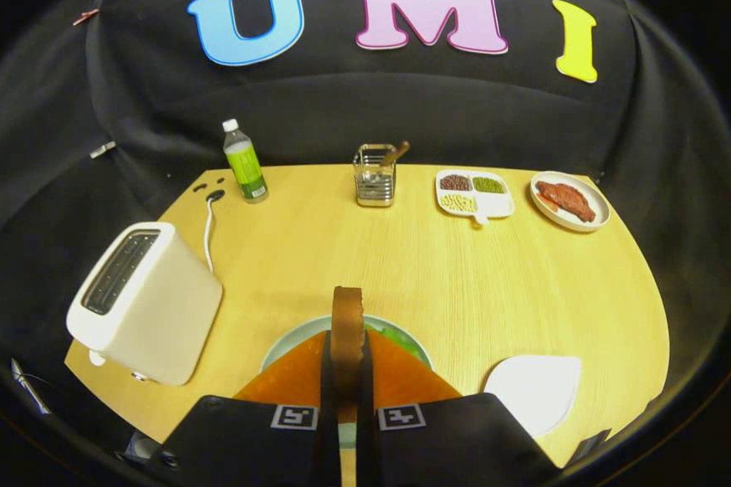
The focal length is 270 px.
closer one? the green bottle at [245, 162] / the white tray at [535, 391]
The white tray, I think.
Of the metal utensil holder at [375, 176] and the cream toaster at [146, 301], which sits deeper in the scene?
The metal utensil holder is more distant.
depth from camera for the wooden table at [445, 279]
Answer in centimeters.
About 38.0 centimeters.
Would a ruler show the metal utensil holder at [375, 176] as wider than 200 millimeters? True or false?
False
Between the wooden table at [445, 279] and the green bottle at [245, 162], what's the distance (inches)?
That's roughly 18.3 inches.
